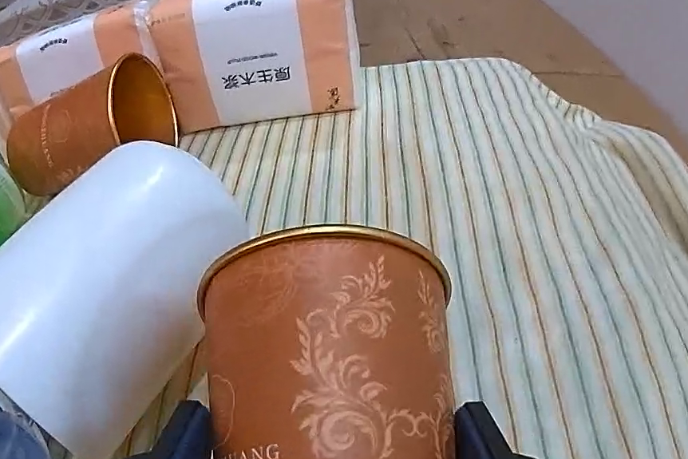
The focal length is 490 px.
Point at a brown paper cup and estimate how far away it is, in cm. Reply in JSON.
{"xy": [329, 368], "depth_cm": 9.9}
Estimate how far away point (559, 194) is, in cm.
21.4
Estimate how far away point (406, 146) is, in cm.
24.7
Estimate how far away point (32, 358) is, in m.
0.11
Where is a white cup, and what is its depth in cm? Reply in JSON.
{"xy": [81, 318], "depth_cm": 11.8}
